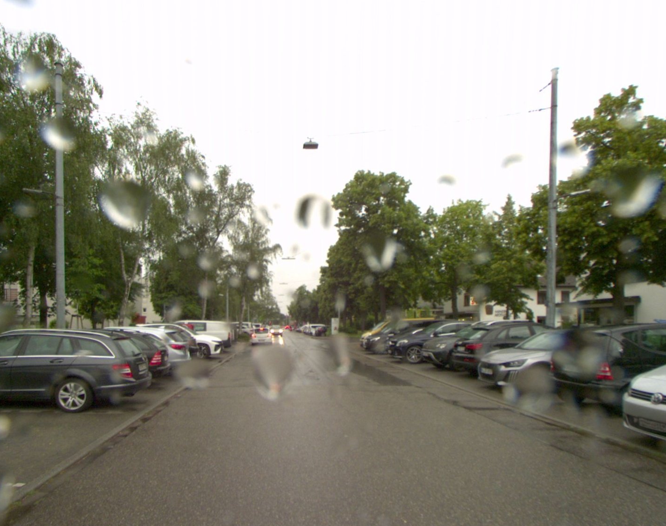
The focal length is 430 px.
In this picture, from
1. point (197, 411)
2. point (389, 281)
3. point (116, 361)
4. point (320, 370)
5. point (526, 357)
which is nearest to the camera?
point (116, 361)

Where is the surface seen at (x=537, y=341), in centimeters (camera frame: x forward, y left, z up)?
(1141, -515, -207)

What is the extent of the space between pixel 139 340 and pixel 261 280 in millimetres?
28676

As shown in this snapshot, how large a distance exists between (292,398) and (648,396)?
6.32 m

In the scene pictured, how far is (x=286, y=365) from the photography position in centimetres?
1696

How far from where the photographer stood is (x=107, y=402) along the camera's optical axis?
6784 millimetres

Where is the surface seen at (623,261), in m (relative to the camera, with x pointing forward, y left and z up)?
(20.10, -12.27, -0.11)

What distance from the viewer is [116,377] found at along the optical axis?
22.5 feet

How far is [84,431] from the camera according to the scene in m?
6.05

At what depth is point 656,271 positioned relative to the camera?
2149 cm

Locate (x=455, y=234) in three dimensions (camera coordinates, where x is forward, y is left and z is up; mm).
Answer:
(35928, -9452, 1988)

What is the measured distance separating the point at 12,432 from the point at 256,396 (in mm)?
4987

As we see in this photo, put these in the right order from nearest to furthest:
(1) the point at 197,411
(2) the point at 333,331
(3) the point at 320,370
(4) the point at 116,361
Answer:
(4) the point at 116,361
(1) the point at 197,411
(3) the point at 320,370
(2) the point at 333,331

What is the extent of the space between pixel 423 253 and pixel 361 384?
2185 centimetres

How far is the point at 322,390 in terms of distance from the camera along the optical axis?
10745 millimetres

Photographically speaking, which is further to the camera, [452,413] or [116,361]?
[452,413]

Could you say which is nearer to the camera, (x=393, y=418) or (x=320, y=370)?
(x=393, y=418)

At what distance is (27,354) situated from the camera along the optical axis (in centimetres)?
680

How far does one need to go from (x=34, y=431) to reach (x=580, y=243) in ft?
62.3

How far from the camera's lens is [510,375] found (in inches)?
389

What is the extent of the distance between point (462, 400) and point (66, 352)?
8.38 m

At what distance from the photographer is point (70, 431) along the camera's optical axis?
19.7 feet

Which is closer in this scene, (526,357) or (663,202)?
(526,357)
